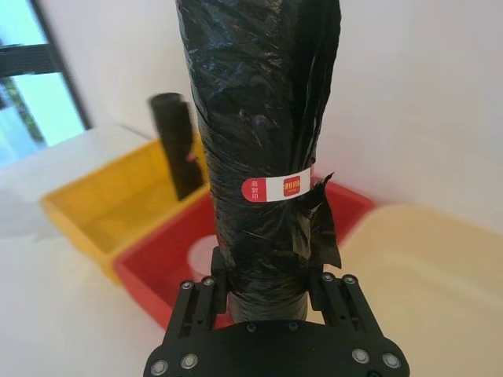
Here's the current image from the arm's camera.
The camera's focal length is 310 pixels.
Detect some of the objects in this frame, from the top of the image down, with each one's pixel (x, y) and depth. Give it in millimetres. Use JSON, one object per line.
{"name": "yellow plastic bin", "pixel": [105, 211], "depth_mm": 480}
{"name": "red plastic bin", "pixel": [152, 271], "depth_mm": 350}
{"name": "beige plastic bin", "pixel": [431, 280], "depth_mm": 344}

